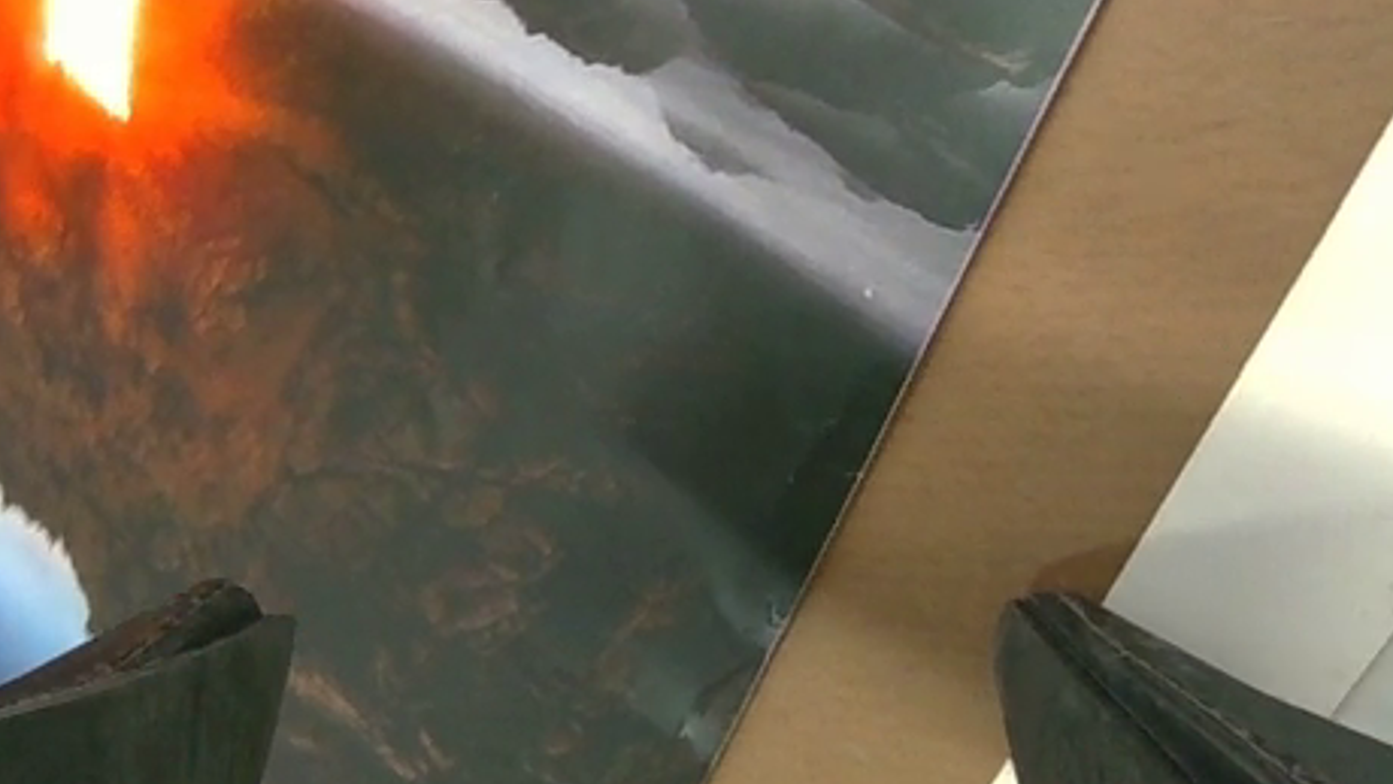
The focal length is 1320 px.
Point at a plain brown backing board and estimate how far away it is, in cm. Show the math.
Pixel: (1112, 267)
Endpoints: (933, 337), (1174, 482)
Span in the image = sqrt((1174 - 933)**2 + (482 - 337)**2) = 281 px
Real span ~ 3.0 cm
Depth = focal length * real span / span in the image = 1320 * 3.0 / 281 = 14.1 cm
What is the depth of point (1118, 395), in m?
0.139
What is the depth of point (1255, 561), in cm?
13.5
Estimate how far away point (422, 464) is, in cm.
20.1
